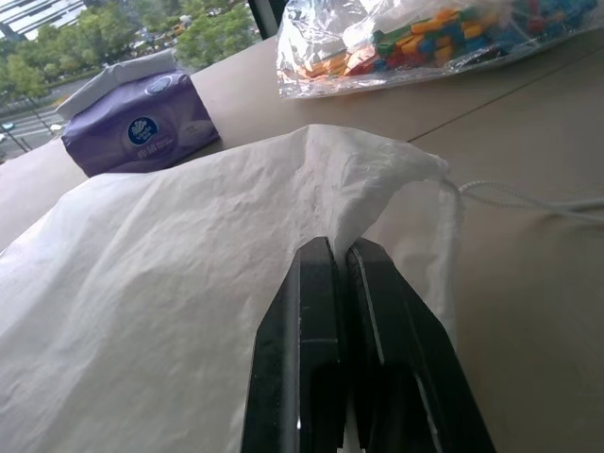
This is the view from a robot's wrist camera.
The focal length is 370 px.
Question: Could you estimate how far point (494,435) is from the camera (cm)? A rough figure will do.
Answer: Around 11 cm.

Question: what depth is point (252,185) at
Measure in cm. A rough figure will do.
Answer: I'd say 15 cm.

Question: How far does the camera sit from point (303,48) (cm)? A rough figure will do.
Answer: That's 34 cm.

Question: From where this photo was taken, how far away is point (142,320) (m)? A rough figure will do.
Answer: Its depth is about 0.13 m.

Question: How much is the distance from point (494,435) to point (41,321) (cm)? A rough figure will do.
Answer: It comes to 17 cm.

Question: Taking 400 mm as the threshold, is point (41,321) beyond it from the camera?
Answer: no

